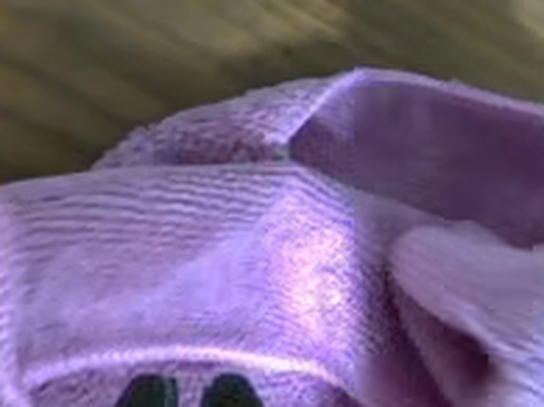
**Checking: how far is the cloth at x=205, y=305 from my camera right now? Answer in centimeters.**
15.1

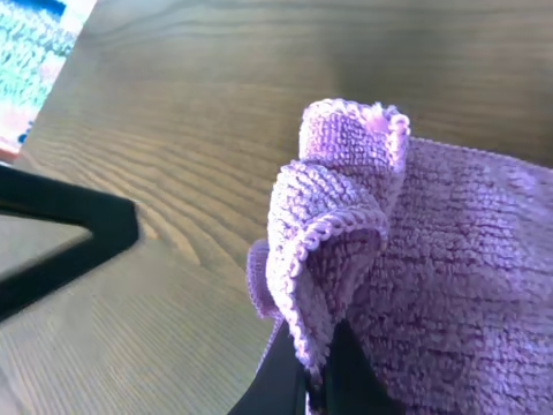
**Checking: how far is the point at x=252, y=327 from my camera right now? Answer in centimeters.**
21.9

